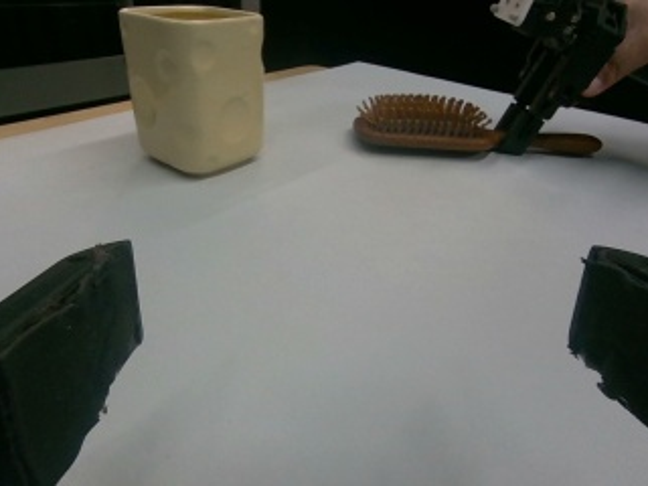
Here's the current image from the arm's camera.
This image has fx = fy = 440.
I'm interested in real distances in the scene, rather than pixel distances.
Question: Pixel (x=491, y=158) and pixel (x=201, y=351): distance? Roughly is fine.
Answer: 13 inches

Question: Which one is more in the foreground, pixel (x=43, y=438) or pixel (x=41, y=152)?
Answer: pixel (x=43, y=438)

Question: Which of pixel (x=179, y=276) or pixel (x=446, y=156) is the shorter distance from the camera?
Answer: pixel (x=179, y=276)

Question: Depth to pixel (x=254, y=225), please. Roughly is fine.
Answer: 11 inches

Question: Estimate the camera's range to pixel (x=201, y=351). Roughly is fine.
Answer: 8 inches

